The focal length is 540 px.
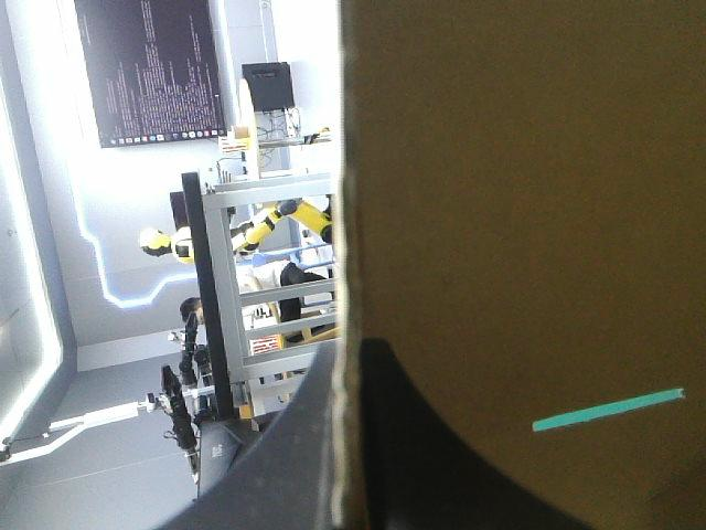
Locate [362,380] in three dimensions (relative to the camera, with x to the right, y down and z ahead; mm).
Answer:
(2, 26, 99)

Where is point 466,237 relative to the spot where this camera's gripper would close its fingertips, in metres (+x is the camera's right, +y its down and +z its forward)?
(0.027, -0.032, 0.012)

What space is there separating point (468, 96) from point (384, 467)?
8.8 centimetres

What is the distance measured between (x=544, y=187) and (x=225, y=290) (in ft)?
4.568

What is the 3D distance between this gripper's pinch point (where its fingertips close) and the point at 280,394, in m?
1.495

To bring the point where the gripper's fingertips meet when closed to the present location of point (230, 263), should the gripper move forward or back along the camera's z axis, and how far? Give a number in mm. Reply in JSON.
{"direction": "forward", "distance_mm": 1333}

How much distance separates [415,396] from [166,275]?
15.458 ft

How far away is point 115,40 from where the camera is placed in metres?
4.127

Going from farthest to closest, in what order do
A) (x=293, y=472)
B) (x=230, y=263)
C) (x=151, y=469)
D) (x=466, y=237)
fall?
(x=151, y=469)
(x=230, y=263)
(x=466, y=237)
(x=293, y=472)

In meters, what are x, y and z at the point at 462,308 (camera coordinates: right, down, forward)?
(0.028, 0.017, 0.135)

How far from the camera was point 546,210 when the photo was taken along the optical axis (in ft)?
0.435

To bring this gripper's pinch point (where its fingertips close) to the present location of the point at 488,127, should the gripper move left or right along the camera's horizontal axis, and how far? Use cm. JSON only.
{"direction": "right", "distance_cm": 3.1}

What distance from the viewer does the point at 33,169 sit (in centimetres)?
419.1

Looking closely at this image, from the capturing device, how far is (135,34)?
4145mm

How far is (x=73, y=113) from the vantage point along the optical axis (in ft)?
13.762

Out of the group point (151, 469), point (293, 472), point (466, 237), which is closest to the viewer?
point (293, 472)

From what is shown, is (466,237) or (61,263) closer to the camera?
(466,237)

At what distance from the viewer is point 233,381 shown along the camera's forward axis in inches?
59.04

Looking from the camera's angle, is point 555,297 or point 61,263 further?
point 61,263

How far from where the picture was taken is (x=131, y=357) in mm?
4591

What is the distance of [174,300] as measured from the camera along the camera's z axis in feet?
15.069

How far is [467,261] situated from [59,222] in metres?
4.790

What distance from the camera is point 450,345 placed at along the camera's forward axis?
136 millimetres

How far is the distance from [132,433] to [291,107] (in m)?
2.516

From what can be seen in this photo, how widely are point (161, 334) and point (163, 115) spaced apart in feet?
5.914

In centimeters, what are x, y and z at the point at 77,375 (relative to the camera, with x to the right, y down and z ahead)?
(-220.3, 112.4, 448.3)

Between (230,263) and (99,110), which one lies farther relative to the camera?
(99,110)
